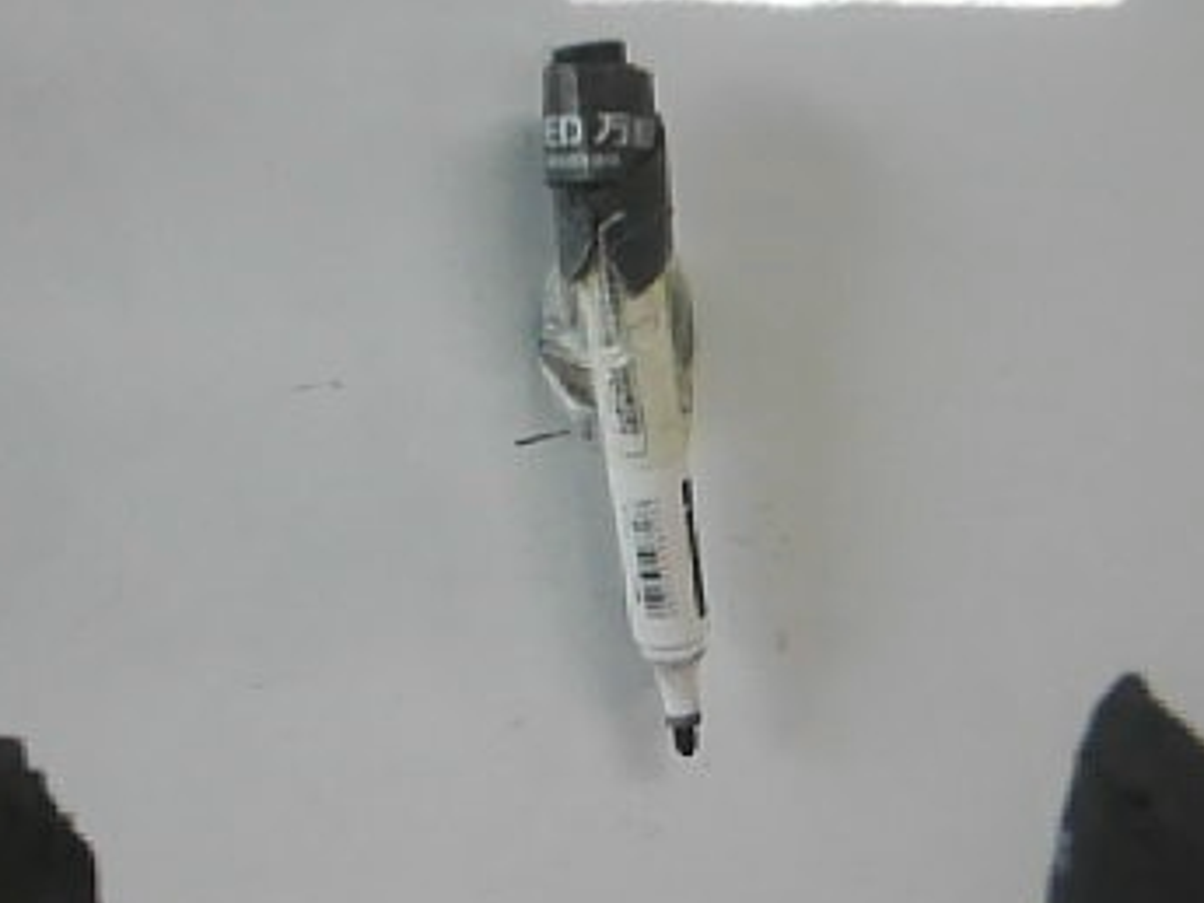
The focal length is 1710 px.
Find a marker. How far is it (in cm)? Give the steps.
Position in the image: (614, 309)
Edges: (601, 42), (630, 630)
Apparent size = √((630 − 601)² + (630 − 42)²) = 589 px
Physical size ≈ 11.0 cm
Depth = focal length × physical size / apparent size = 1710 × 11.0 / 589 = 31.9 cm
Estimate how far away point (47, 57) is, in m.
0.315
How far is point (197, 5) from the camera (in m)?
0.315
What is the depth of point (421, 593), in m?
0.344
